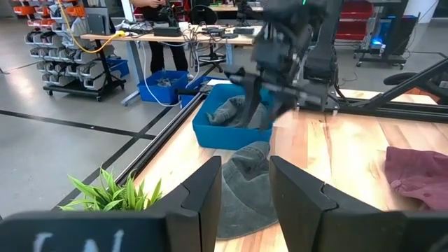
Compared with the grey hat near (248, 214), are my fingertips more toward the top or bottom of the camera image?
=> The fingertips are nearer the top of the camera image than the grey hat near (248, 214).
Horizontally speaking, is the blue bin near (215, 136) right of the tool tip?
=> no
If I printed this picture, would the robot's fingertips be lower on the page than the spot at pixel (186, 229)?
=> No.
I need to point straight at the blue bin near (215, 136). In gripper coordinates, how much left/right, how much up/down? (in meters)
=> It's 0.036 m to the left and 0.140 m down.
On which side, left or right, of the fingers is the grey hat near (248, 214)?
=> Pretty sure it's right.
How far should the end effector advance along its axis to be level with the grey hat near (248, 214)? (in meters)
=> Close to 0.207 m.
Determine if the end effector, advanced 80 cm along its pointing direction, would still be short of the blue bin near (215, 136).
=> no
